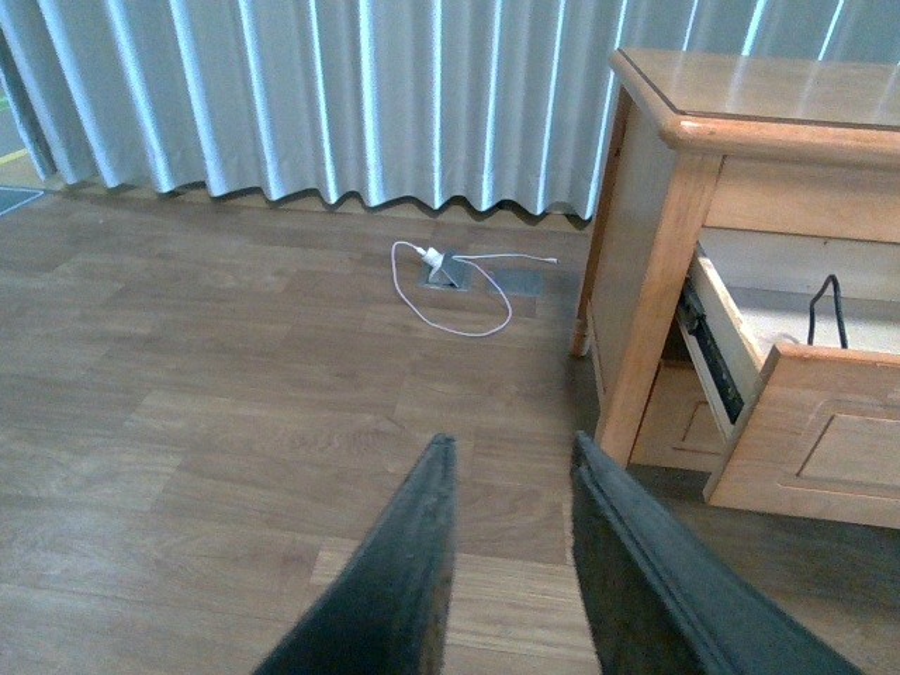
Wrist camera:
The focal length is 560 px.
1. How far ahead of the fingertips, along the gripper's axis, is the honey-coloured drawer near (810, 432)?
About 209 millimeters
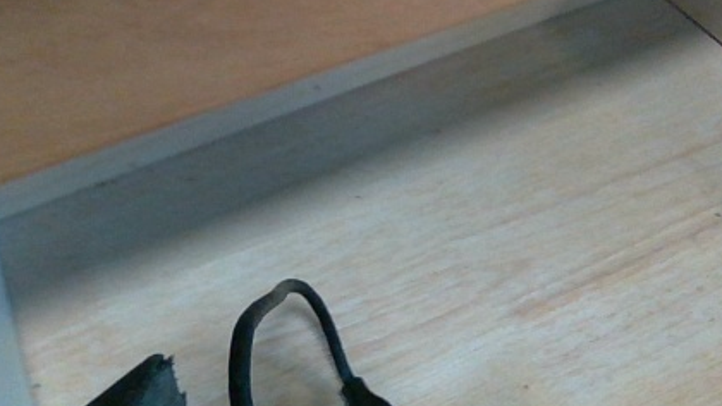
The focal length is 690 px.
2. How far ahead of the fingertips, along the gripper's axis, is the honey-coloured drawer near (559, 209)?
About 182 millimeters
